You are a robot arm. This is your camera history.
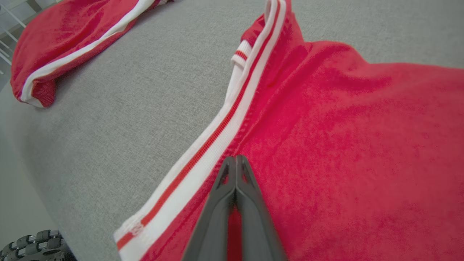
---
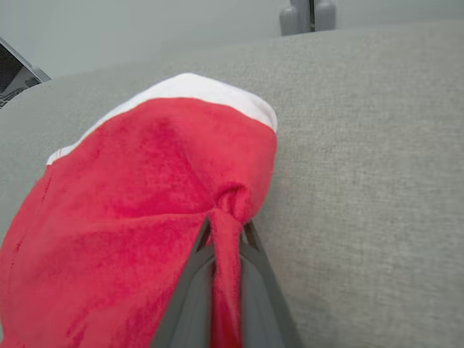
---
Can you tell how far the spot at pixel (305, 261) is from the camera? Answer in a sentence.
The spot at pixel (305, 261) has a depth from the camera of 122 mm.

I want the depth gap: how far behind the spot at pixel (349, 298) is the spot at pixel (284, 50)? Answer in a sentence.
The distance from the camera to the spot at pixel (284, 50) exceeds that to the spot at pixel (349, 298) by 133 mm.

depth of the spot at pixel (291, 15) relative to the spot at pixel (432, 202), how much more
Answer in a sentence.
The range offset of the spot at pixel (291, 15) beyond the spot at pixel (432, 202) is 409 mm.

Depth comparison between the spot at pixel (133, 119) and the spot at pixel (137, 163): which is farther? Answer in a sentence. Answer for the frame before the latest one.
Of the pair the spot at pixel (133, 119) and the spot at pixel (137, 163), the one farther out is the spot at pixel (133, 119).

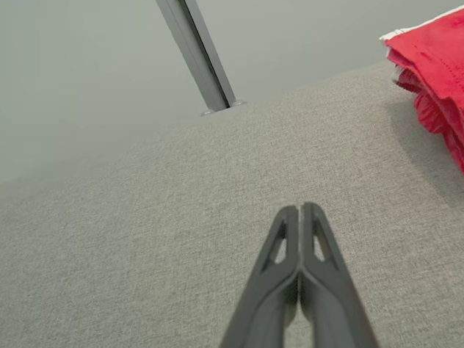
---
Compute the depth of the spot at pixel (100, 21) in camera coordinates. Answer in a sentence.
The range from the camera to the spot at pixel (100, 21) is 727 mm.

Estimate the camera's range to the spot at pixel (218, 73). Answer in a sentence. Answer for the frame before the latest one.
Looking through the camera, the spot at pixel (218, 73) is about 247 mm away.

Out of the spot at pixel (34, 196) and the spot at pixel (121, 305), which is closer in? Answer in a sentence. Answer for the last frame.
Measured from the camera, the closer of the spot at pixel (34, 196) and the spot at pixel (121, 305) is the spot at pixel (121, 305).

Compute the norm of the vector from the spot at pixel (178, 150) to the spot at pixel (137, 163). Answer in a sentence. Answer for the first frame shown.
The straight-line distance between the spot at pixel (178, 150) and the spot at pixel (137, 163) is 36 mm.

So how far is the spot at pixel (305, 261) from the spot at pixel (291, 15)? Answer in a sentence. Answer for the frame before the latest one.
The direct distance between the spot at pixel (305, 261) and the spot at pixel (291, 15) works out to 564 mm.

